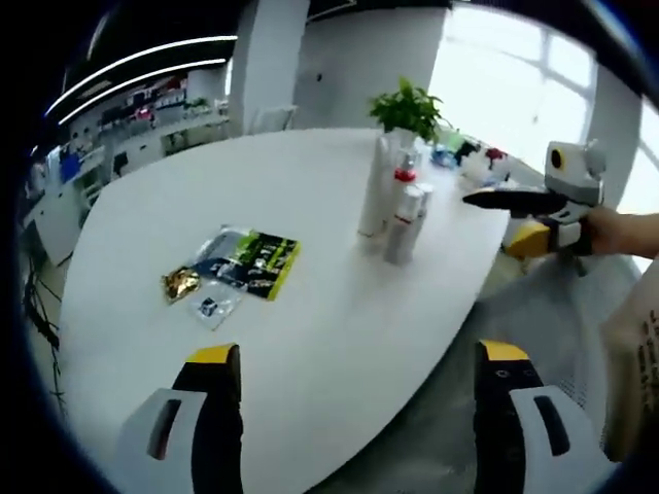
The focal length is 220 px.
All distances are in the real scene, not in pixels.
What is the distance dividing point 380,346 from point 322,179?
45.6 cm

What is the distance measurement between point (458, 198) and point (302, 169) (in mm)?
508

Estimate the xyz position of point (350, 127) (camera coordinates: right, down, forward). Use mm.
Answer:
(-6, -1680, 2563)

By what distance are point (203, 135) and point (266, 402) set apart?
4734mm

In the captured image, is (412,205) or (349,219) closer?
(412,205)

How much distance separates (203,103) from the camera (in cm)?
302.6

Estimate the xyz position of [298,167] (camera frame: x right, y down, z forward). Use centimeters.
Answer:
(-16.1, -26.1, 61.4)

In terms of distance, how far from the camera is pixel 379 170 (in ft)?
0.867

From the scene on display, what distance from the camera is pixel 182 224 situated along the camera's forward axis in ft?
1.100

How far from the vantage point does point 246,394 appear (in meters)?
0.165

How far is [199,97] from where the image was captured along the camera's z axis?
9.574ft

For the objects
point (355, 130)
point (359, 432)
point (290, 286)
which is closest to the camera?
point (359, 432)

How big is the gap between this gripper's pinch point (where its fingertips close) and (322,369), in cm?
11.1

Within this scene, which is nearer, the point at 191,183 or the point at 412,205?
the point at 412,205

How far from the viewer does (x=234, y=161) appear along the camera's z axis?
24.20 inches

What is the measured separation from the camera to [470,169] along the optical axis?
2.254 ft

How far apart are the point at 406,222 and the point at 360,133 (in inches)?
47.56

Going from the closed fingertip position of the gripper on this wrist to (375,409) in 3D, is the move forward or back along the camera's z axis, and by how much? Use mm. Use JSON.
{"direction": "forward", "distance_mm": 53}

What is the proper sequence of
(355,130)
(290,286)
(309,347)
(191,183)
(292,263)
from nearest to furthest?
(309,347) < (290,286) < (292,263) < (191,183) < (355,130)

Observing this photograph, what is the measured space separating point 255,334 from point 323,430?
0.422ft

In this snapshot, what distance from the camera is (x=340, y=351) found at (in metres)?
0.224

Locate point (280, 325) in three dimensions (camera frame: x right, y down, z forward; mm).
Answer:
(-82, 84, 235)

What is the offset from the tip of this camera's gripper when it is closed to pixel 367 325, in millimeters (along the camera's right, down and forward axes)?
(22, 37, 130)

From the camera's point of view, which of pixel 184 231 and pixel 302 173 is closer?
pixel 184 231

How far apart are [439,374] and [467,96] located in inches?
96.16

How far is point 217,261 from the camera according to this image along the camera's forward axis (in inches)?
11.22

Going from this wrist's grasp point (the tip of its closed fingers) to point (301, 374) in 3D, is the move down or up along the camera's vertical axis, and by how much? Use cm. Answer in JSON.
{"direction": "down", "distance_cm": 7.4}
